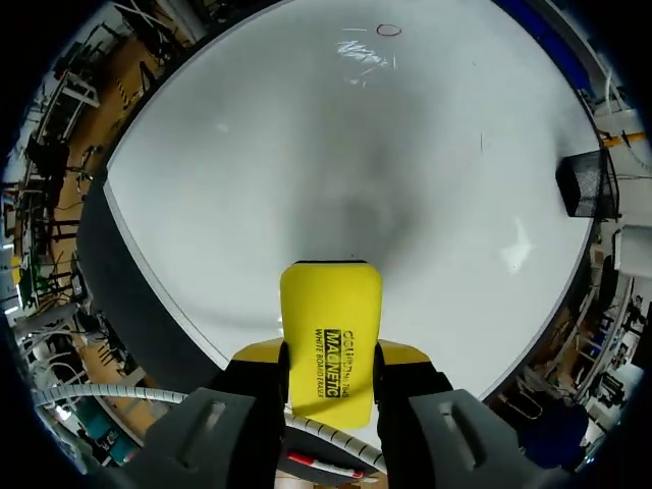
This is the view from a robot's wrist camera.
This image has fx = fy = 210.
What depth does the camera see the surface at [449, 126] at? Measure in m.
It's about 0.153 metres away.
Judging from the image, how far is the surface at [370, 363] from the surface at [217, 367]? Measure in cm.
I'd say 17.4 centimetres.
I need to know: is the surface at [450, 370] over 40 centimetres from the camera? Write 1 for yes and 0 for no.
0
